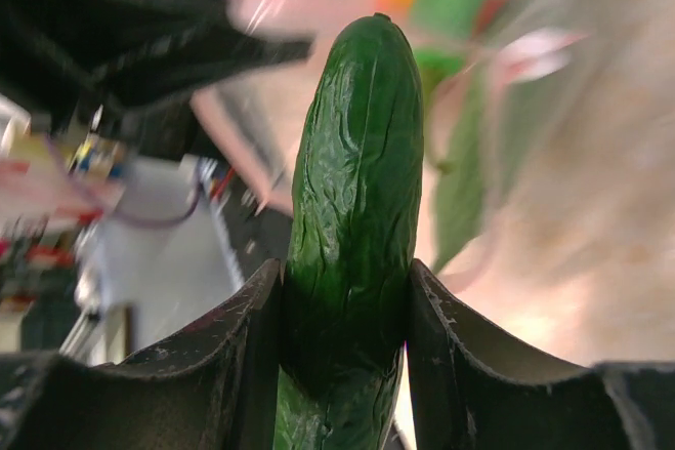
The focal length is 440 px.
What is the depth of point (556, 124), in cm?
27.9
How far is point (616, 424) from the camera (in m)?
0.032
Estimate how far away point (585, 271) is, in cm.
25.9
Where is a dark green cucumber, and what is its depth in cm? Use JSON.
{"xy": [357, 175], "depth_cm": 10.6}
